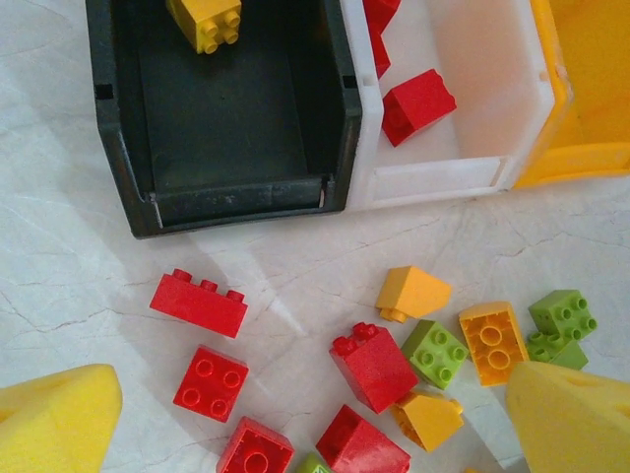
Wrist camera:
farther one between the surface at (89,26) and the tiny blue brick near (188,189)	No tiny blue brick in this image
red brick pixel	(374,365)
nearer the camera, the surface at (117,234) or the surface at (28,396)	surface at (28,396)
